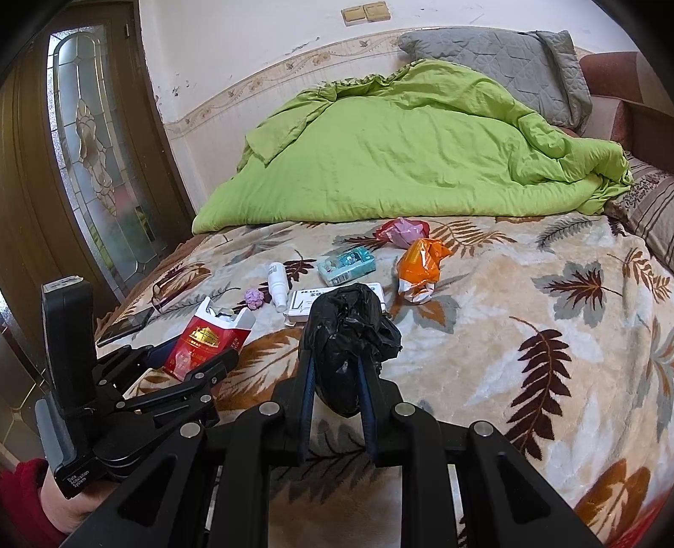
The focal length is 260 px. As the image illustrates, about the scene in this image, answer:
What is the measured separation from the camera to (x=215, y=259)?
21.95 inches

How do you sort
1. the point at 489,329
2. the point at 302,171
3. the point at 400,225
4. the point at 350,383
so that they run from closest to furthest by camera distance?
the point at 350,383, the point at 489,329, the point at 400,225, the point at 302,171

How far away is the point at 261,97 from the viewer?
0.862 m

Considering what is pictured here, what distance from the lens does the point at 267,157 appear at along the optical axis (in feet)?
2.184

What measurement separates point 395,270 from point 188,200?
1.171 metres

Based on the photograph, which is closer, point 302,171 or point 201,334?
point 201,334

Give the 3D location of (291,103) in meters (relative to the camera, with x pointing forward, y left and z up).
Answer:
(0.715, 0.145, 0.561)

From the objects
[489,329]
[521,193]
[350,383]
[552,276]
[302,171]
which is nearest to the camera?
[350,383]

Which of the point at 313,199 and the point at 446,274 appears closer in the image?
the point at 446,274

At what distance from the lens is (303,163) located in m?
0.624

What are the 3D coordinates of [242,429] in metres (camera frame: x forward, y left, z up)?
(0.061, 0.027, -0.044)

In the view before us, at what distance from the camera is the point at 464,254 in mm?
357

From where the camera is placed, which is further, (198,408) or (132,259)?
(132,259)

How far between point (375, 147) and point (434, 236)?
0.306 meters

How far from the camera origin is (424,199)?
1.659ft

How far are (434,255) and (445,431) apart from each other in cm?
23.9

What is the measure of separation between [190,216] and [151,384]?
1097 millimetres

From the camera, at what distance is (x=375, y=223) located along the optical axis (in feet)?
1.757

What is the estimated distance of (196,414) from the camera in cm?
11.7

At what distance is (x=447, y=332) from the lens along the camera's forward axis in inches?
9.46

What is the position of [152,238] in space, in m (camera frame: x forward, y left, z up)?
(0.938, 0.814, 0.171)

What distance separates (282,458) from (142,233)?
46.75 inches

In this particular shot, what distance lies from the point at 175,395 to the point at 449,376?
0.208 metres
